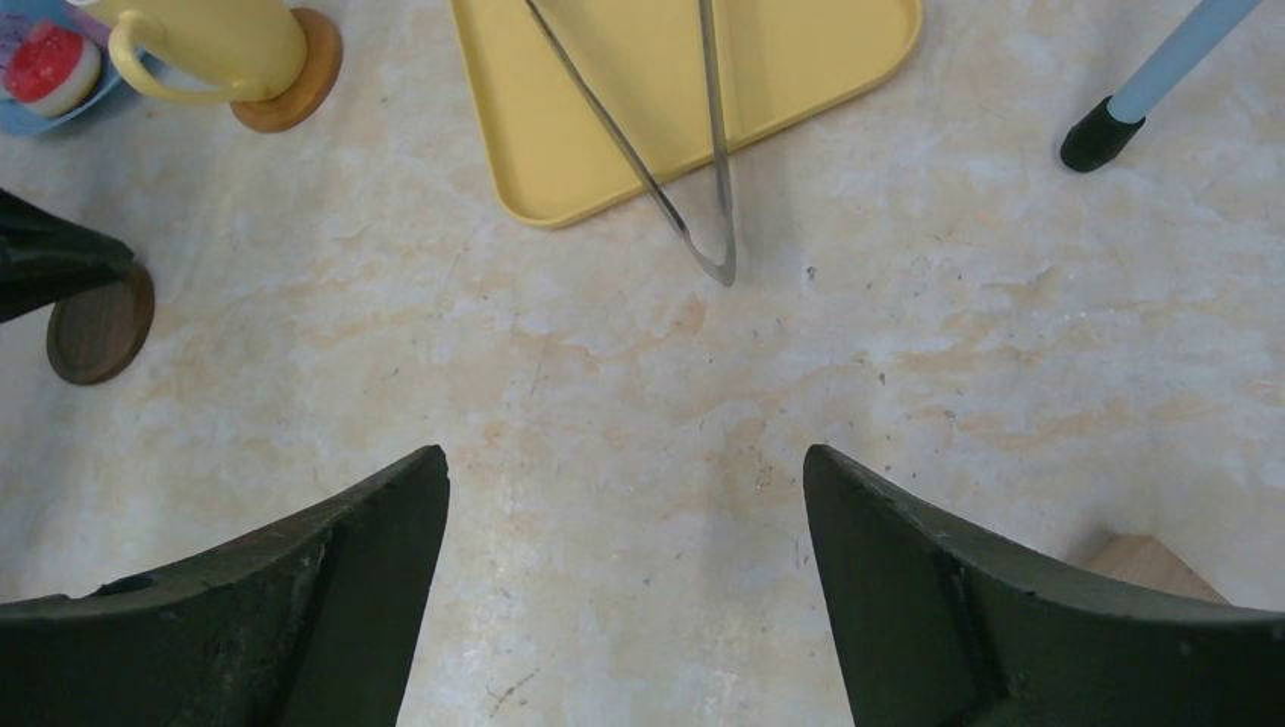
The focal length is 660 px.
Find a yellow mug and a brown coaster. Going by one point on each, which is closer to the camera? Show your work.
Yellow mug: pixel (234, 41), depth ≈ 37.5 cm
Brown coaster: pixel (100, 321), depth ≈ 42.8 cm
Comparison: 37.5 < 42.8
Answer: yellow mug
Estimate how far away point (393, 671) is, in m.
0.11
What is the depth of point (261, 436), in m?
0.37
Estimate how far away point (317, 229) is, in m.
0.40
